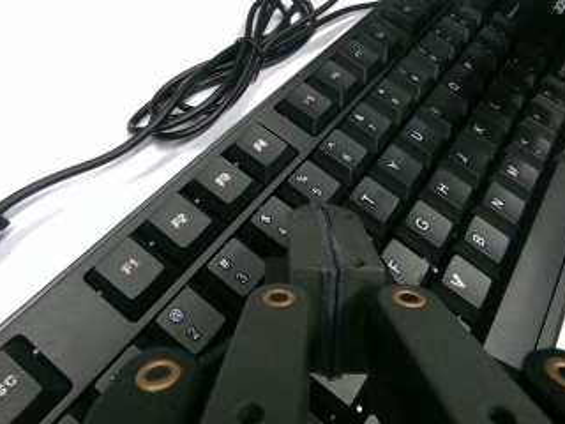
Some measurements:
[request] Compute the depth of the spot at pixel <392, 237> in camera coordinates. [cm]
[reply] 12.6
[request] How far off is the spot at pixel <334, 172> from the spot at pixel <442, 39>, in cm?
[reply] 9.9
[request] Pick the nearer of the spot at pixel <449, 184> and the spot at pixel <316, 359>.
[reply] spot at pixel <316, 359>
